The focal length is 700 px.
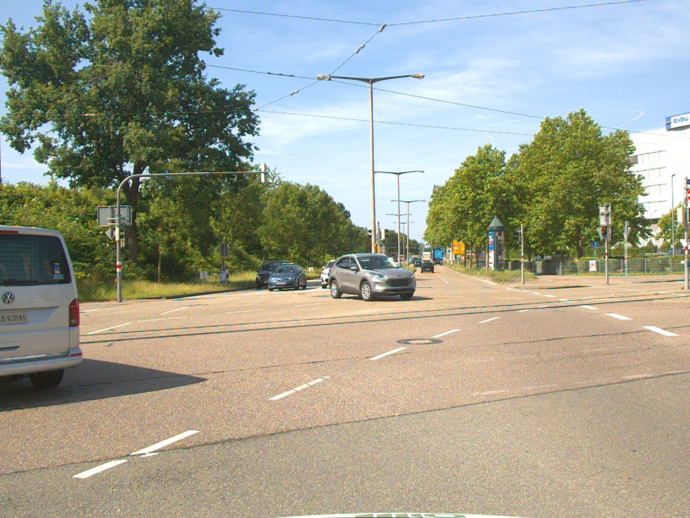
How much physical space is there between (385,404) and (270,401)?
1291mm

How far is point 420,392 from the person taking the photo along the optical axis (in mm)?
8106

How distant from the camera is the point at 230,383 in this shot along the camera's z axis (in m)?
9.01

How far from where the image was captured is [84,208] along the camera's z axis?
51.8 m

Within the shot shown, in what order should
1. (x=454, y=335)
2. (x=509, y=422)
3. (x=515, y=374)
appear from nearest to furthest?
(x=509, y=422) → (x=515, y=374) → (x=454, y=335)

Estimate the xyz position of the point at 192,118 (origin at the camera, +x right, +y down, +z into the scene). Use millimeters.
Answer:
(-11036, -9688, 50839)

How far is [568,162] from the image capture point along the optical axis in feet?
222

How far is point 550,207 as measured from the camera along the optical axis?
6792 centimetres

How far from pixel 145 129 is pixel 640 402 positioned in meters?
44.1

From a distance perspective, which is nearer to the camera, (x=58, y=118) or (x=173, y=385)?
(x=173, y=385)

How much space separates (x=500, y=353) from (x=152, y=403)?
5.54m

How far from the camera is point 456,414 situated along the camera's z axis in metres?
6.90

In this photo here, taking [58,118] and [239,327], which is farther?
[58,118]

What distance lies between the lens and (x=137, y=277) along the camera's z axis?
159 ft

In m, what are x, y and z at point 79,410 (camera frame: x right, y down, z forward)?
(-2.88, 1.56, 7.67)

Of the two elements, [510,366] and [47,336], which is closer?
[47,336]

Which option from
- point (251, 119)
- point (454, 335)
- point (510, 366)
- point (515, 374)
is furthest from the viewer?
point (251, 119)

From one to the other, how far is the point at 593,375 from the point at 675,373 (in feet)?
3.68

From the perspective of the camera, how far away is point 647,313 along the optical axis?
55.4 feet

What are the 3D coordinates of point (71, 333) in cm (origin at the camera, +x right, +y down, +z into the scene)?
(-310, 80, 805)

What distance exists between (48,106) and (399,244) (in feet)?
119

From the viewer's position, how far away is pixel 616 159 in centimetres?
6711

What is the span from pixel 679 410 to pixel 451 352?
473 centimetres
